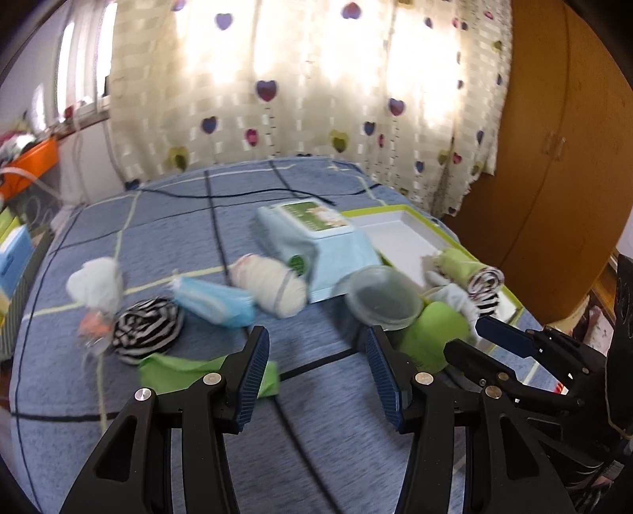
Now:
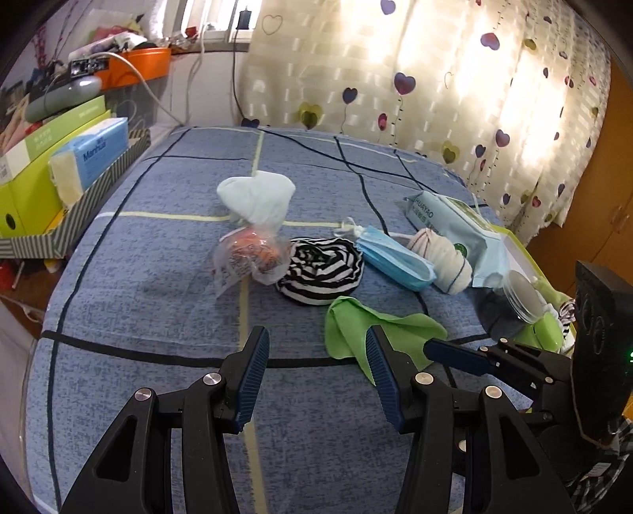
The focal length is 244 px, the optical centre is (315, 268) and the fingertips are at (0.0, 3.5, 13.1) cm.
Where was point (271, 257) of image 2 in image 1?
[99, 334]
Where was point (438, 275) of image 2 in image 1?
[261, 303]
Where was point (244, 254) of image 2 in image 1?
[84, 336]
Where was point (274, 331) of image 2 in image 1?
[118, 389]
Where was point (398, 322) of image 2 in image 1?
[200, 368]
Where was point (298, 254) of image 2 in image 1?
[126, 323]
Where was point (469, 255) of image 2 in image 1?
[309, 265]
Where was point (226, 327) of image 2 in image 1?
[91, 391]
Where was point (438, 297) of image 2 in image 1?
[275, 324]
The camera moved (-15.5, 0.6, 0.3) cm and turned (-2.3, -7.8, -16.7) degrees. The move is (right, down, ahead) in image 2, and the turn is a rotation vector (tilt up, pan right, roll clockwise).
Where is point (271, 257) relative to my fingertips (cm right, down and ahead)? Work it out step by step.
Same point in image 1: (99, 334)
Lens distortion: too large to triangulate
Depth by eye ≈ 17.6 cm
Right of the camera = (x - centre x) · depth / focal length = (271 - 315) · 17.6 / 244 = -3.2 cm
Down from the camera = (y - centre y) · depth / focal length = (257 - 268) · 17.6 / 244 = -0.8 cm
Offset = (right, down, depth) - fingertips = (-3.2, -0.8, 17.6) - (0.0, 3.5, 13.1) = (-3.2, -4.3, 4.5) cm
Would closing now pinch that exact spot? no
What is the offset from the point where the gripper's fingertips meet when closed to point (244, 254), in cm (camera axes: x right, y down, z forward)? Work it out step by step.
Same point in image 1: (84, 336)
Lens distortion: too large to triangulate
Depth by eye ≈ 17.3 cm
Right of the camera ≈ -5.3 cm
Down from the camera ≈ -1.1 cm
Offset = (right, down, depth) - fingertips = (-5.3, -1.1, 17.3) - (0.0, 3.5, 13.1) = (-5.3, -4.6, 4.2) cm
Would closing now pinch that exact spot? no
